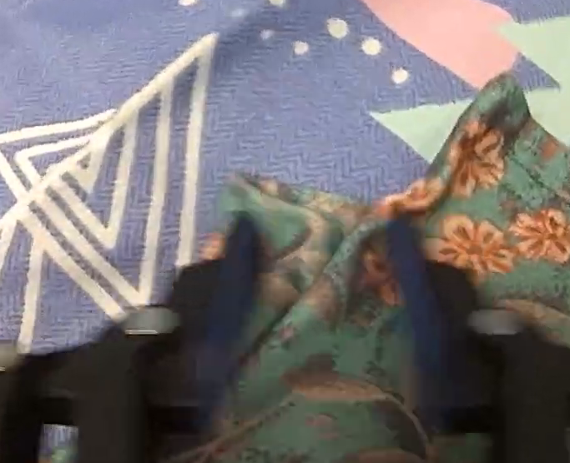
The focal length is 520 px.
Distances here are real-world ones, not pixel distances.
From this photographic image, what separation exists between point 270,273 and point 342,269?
16 millimetres

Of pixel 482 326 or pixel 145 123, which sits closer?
pixel 482 326

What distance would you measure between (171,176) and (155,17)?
0.06m

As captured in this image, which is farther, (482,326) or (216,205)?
(216,205)

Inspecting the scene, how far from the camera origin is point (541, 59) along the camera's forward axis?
142mm

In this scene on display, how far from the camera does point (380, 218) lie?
0.11 m

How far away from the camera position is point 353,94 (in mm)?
137

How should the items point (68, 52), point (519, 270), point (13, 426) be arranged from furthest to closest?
1. point (68, 52)
2. point (519, 270)
3. point (13, 426)

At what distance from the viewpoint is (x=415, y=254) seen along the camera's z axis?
4.05 inches

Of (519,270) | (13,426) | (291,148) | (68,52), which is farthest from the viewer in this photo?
(68,52)

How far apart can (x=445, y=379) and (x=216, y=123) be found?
0.293 ft

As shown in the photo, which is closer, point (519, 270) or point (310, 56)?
point (519, 270)

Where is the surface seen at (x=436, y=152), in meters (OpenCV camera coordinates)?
(0.040, -0.020, 0.132)

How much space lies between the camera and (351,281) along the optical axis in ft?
0.35

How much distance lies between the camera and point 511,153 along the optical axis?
120mm

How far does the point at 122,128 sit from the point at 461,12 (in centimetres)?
11.0

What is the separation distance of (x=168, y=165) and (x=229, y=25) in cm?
4.3

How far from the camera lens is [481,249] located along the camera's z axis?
113mm

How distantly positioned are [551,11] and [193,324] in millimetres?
151

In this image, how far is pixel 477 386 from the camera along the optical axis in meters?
0.07

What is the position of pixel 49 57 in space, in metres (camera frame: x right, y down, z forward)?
(-0.081, -0.054, 0.153)

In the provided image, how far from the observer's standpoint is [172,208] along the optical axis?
130mm

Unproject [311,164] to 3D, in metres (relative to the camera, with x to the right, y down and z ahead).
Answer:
(0.007, -0.017, 0.132)
